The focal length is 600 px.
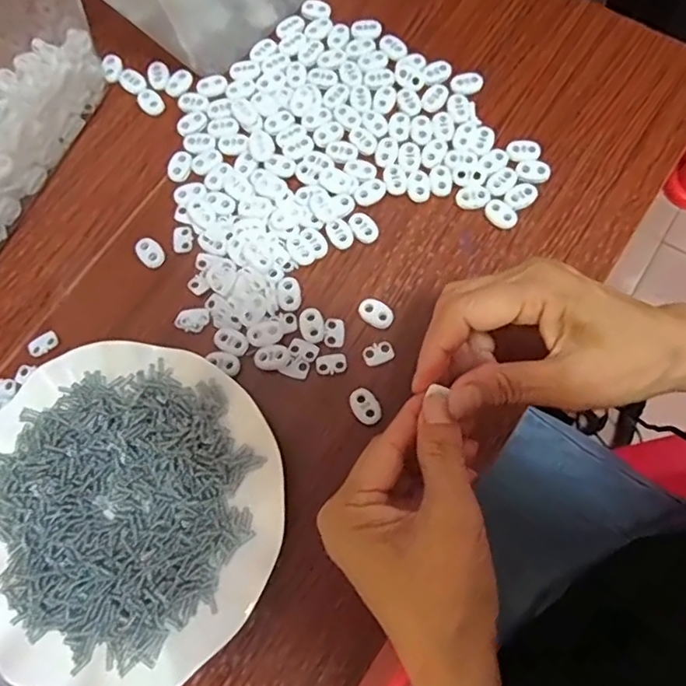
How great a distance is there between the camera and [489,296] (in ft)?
0.91

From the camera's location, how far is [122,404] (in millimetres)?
352

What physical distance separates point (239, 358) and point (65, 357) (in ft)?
0.34

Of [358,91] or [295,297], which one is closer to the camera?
[295,297]

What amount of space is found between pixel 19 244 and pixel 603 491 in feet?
1.50

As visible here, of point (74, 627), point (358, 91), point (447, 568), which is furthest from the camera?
point (358, 91)

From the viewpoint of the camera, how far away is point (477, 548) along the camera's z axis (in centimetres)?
24.6

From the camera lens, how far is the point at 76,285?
1.314 feet

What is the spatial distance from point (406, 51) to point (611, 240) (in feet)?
0.65

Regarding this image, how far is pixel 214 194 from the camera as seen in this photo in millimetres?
405

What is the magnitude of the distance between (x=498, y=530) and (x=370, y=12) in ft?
1.29

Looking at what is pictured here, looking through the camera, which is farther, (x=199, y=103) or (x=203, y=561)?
(x=199, y=103)

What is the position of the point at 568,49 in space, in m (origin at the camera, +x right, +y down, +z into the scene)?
(0.162, -0.211, 0.428)

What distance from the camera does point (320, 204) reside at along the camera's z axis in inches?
15.61

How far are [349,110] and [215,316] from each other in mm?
175

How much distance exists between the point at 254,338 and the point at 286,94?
18.4 cm

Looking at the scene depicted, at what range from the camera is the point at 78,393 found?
1.164 ft

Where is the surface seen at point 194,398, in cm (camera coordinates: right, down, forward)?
(-8.7, 3.3, 34.8)

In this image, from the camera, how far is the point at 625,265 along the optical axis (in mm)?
945

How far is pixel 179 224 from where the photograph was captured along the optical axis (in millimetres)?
403

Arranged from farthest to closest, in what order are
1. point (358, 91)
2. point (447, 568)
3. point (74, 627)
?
point (358, 91)
point (74, 627)
point (447, 568)

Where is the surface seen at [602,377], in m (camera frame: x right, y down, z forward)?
(0.118, 0.016, 0.271)

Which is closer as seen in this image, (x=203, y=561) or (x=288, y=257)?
(x=203, y=561)
